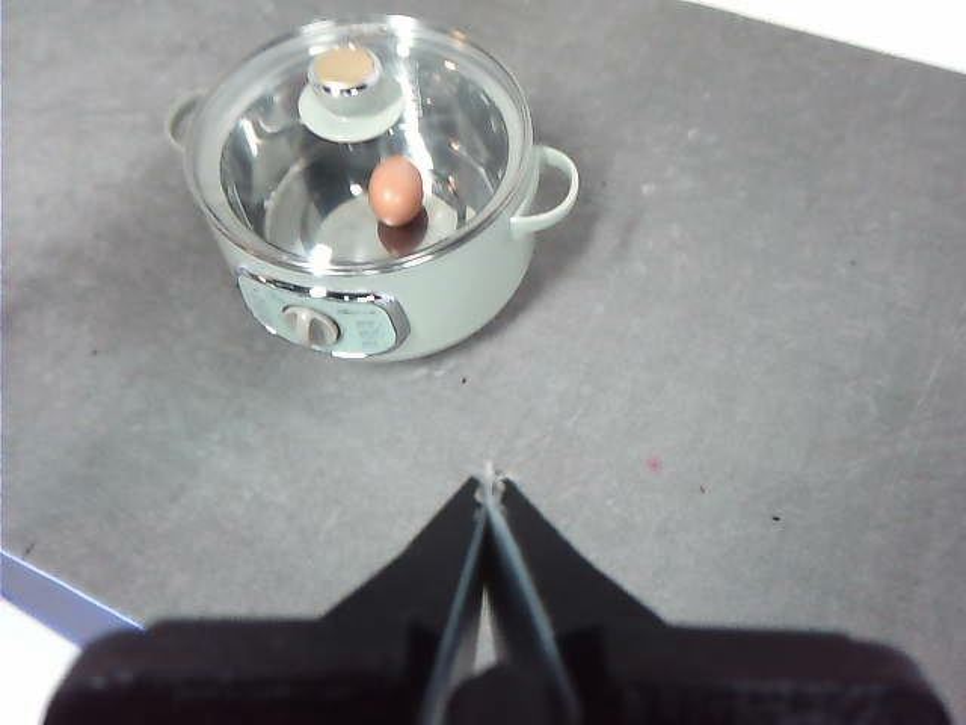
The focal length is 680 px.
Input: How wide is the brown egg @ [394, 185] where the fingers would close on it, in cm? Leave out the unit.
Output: 4.0
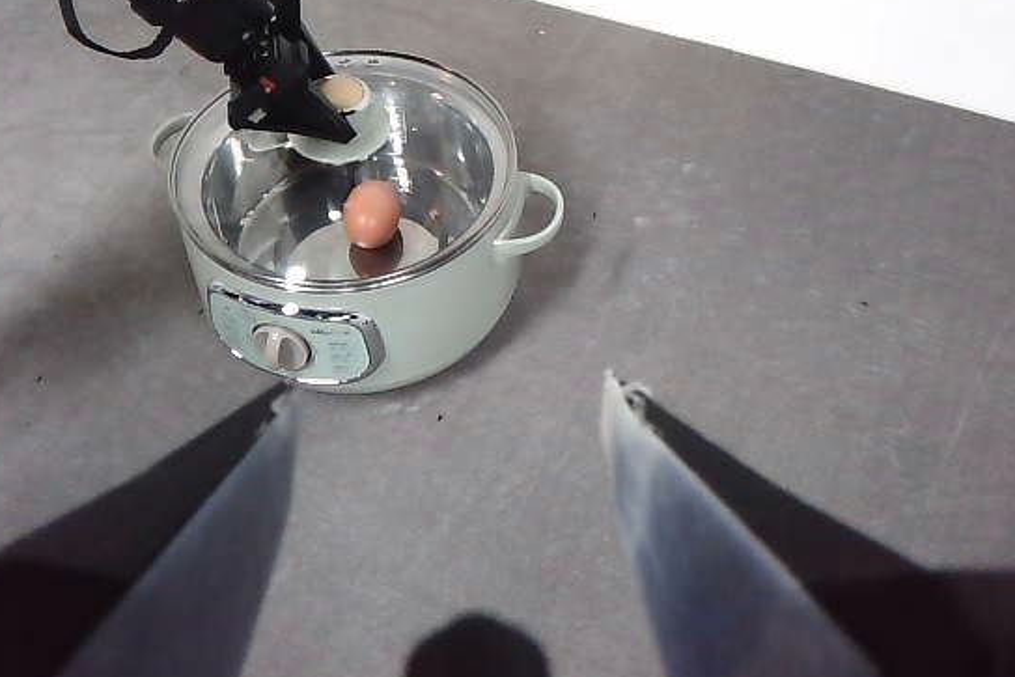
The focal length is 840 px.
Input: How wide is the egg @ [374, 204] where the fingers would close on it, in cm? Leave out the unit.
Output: 4.2
